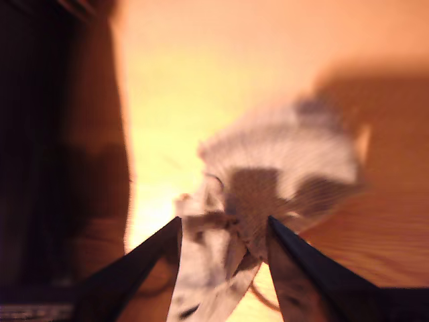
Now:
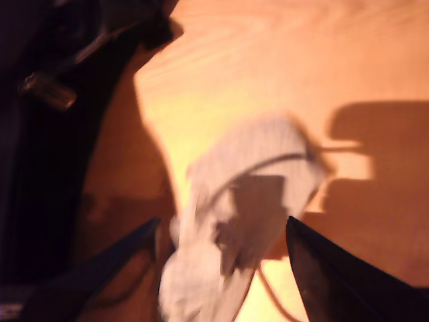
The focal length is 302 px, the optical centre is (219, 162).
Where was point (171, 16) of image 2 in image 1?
out of view
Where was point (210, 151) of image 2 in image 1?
[231, 122]
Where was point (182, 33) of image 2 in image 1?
out of view
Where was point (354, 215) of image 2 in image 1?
[386, 220]
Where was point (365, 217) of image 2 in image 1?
[397, 225]
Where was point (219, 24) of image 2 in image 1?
out of view
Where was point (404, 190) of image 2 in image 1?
out of view
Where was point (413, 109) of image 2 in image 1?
out of view
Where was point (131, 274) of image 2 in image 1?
on the gripper
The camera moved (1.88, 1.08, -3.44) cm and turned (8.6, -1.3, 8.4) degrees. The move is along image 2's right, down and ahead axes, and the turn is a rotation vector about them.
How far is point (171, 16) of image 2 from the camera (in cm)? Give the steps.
Match in image 1: out of view, so can't triangulate
Depth ≈ 27.6 cm
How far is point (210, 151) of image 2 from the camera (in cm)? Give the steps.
Match in image 1: (231, 122)
Lens distortion: small
Without the rotation = (231, 122) rotated by (-8.6, 1.3, -8.4) degrees = (235, 166)
Disparity in x = 235 - 210 = 25 px
Pixels from centre = 235 - 219 = 16 px
Depth = (focal length · move right - pixels from centre · move ahead) / disparity = (302 · 1.88 - 16 · (-3.44)) / 25 = (567.76 - (-55.04)) / 25 = 622.8 / 25 = 24.9 cm
